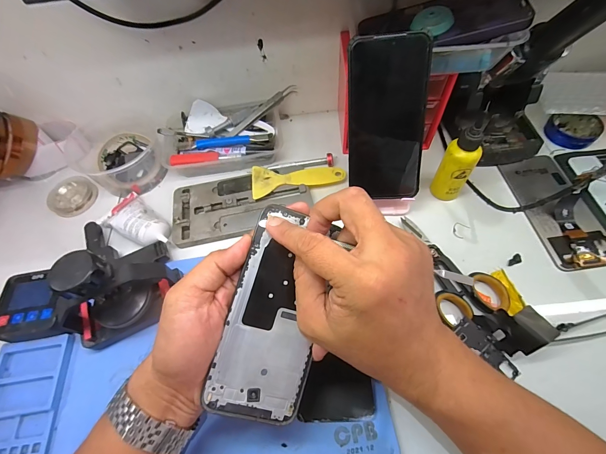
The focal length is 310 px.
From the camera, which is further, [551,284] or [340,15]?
[340,15]

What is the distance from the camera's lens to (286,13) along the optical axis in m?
0.37

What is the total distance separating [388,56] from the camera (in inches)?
11.52

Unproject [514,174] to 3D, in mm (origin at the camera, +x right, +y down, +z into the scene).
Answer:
(278, -69, 403)

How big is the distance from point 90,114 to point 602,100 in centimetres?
70.7

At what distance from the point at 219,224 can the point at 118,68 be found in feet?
0.84

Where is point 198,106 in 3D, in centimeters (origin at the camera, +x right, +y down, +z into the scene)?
(-15.5, -18.0, 45.5)

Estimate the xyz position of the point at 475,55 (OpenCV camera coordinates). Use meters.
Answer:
(0.183, -0.182, 0.325)

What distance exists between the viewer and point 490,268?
341mm

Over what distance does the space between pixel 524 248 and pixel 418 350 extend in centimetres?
24.6

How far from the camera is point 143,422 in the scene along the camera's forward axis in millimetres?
213

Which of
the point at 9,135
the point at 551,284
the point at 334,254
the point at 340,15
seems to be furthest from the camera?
the point at 9,135

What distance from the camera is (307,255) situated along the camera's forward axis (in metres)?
0.19

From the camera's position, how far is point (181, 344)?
0.660 feet

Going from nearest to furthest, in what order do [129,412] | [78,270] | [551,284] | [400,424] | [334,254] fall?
[334,254] → [129,412] → [78,270] → [400,424] → [551,284]

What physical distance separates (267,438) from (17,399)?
0.817ft

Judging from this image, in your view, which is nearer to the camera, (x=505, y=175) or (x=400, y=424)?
(x=400, y=424)

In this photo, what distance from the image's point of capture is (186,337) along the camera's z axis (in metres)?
0.20

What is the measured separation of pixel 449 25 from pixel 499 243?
247 mm

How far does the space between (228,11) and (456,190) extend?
34.6 centimetres

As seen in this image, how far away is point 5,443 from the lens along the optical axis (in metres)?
0.28

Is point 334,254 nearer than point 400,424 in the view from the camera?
Yes

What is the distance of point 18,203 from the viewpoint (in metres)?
0.45
